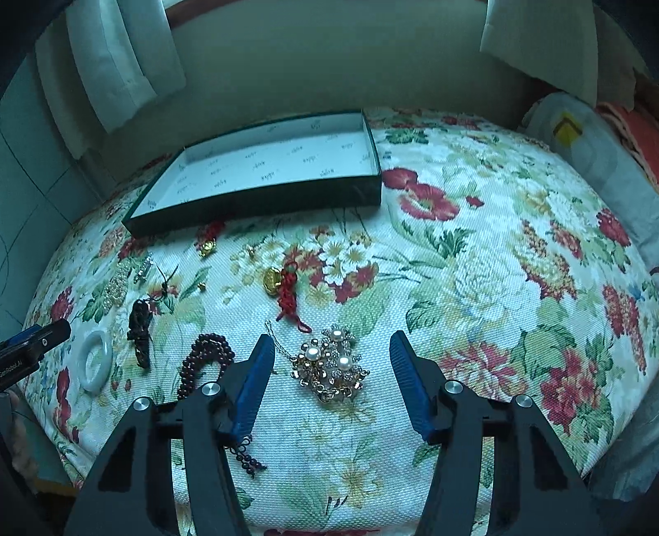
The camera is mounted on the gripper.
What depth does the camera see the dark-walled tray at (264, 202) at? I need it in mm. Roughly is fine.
approx. 234 millimeters
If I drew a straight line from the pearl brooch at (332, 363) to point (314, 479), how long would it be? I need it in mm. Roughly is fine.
approx. 74 millimeters
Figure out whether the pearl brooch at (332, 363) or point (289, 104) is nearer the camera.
the pearl brooch at (332, 363)
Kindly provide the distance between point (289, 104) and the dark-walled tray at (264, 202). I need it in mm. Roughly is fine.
approx. 446 millimeters
